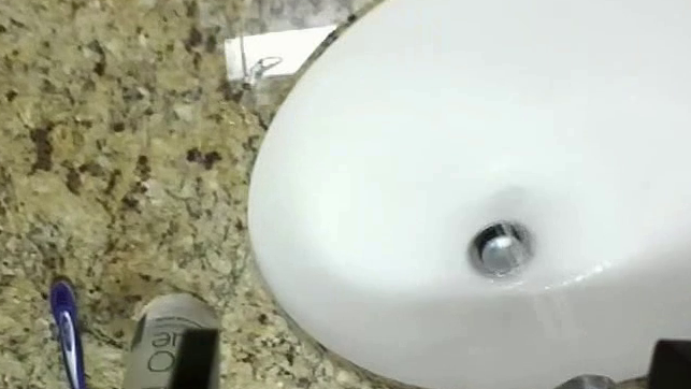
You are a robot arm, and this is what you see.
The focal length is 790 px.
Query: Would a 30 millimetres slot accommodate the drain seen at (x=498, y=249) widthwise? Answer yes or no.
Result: No.
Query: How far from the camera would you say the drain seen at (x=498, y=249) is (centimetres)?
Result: 57 centimetres.
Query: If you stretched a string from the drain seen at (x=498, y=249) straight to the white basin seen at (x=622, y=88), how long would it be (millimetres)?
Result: 138 millimetres.
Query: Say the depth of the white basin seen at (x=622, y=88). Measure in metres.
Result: 0.49 metres.
